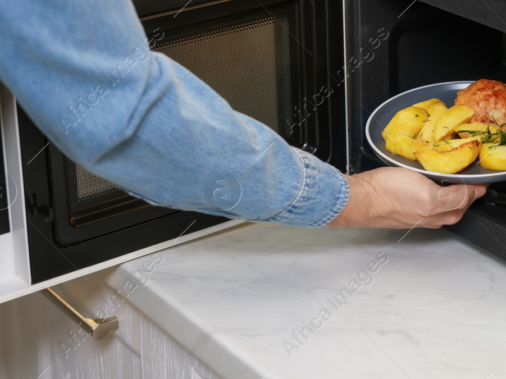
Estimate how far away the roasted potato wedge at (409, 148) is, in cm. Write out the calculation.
Endpoints: (387, 135), (426, 145)
Real size ≈ 4.0 cm
Size in pixels = √((426 - 387)² + (145 - 135)²) = 40 px
Focal length ≈ 2150 px
Depth = focal length · real size / size in pixels = 2150 · 4.0 / 40 = 215.0 cm
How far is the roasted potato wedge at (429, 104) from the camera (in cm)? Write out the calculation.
Endpoints: (412, 106), (445, 104)
Real size ≈ 3.4 cm
Size in pixels = √((445 - 412)² + (106 - 104)²) = 33 px
Depth = focal length · real size / size in pixels = 2150 · 3.4 / 33 = 221.5 cm
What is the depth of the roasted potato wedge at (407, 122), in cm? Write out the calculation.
Endpoints: (382, 137), (426, 110)
Real size ≈ 5.1 cm
Size in pixels = √((426 - 382)² + (137 - 110)²) = 52 px
Depth = focal length · real size / size in pixels = 2150 · 5.1 / 52 = 210.9 cm
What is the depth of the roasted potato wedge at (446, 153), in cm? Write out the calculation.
Endpoints: (414, 155), (479, 147)
Real size ≈ 6.3 cm
Size in pixels = √((479 - 414)² + (155 - 147)²) = 65 px
Depth = focal length · real size / size in pixels = 2150 · 6.3 / 65 = 208.4 cm
